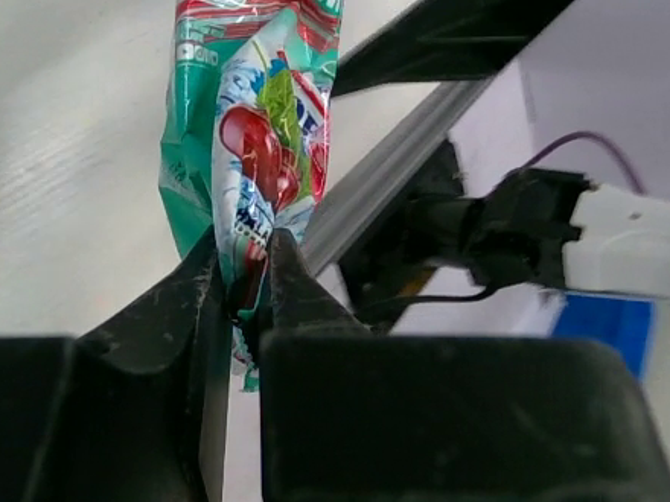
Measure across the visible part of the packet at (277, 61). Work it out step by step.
Actual size ≈ 4.2 cm
Endpoints: (173, 51), (335, 67)
Apparent size = √((335 − 173)² + (67 − 51)²) = 163 px
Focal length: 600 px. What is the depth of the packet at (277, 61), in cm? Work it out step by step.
Distance = focal length × actual size ÷ apparent size = 600 × 4.2 ÷ 163 = 15.5 cm
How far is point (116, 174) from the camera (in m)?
0.32
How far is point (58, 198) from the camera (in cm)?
29.6
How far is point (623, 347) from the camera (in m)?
0.80
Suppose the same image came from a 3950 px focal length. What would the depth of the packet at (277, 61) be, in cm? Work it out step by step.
Distance = focal length × actual size ÷ apparent size = 3950 × 4.2 ÷ 163 = 101.8 cm
